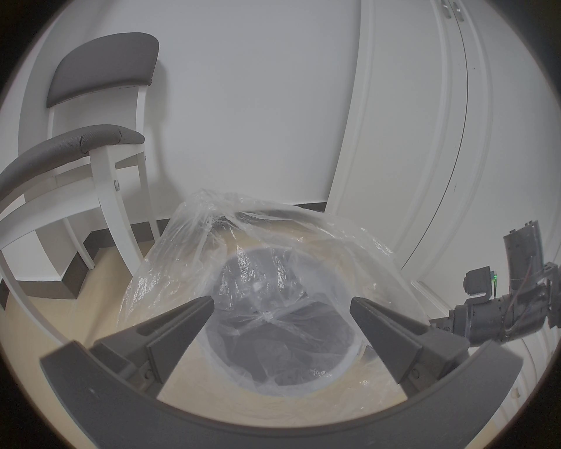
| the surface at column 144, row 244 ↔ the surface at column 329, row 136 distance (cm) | 103 |
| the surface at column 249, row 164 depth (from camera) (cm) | 61 |
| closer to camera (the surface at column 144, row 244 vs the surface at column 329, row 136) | surface at column 144, row 244 |
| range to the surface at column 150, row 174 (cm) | 44 |
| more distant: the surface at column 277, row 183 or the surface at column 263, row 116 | surface at column 277, row 183 |
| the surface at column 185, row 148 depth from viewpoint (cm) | 46 |
